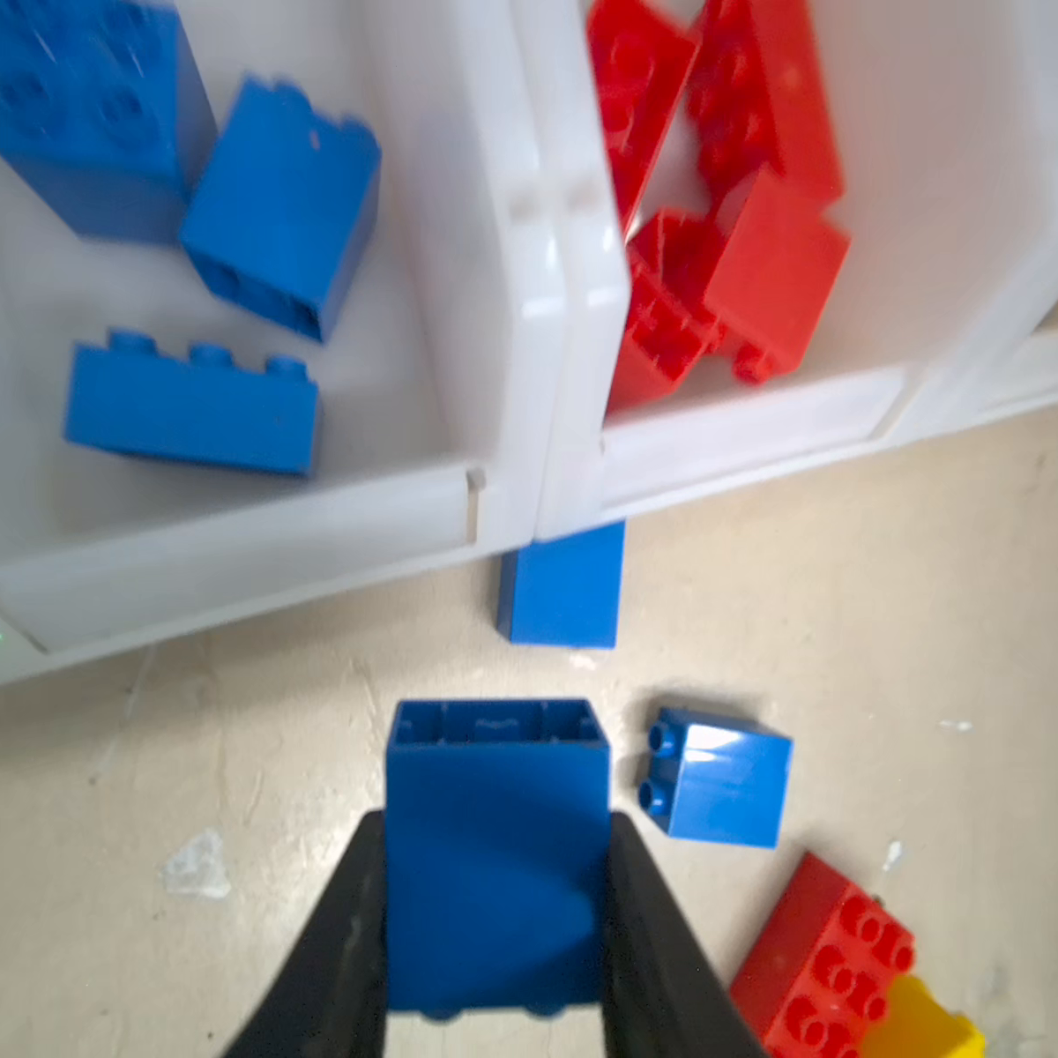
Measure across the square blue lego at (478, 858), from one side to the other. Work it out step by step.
Real size: about 3.0 cm
Edge pixels: (387, 858), (606, 858)
Size in the image = 606 - 387 = 219 px
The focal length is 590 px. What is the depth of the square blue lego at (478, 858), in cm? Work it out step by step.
Distance = focal length * real size / size in the image = 590 * 3.0 / 219 = 8.1 cm
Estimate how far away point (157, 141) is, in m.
0.119
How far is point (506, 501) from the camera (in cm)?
12.9
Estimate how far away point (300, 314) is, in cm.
14.6
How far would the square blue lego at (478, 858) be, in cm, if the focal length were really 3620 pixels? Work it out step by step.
Distance = focal length * real size / size in the image = 3620 * 3.0 / 219 = 49.6 cm
